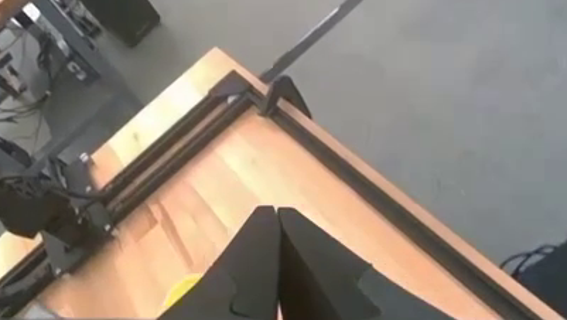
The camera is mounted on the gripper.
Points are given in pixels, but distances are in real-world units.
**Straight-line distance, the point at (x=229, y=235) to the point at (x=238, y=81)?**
Taking depth into account, the point at (x=229, y=235) and the point at (x=238, y=81) are 27.8 cm apart.

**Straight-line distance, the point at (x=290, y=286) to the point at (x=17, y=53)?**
Taking depth into account, the point at (x=290, y=286) and the point at (x=17, y=53) are 333.0 cm apart.

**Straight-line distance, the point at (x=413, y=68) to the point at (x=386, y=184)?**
Taking depth into account, the point at (x=413, y=68) and the point at (x=386, y=184) are 131.0 cm apart.

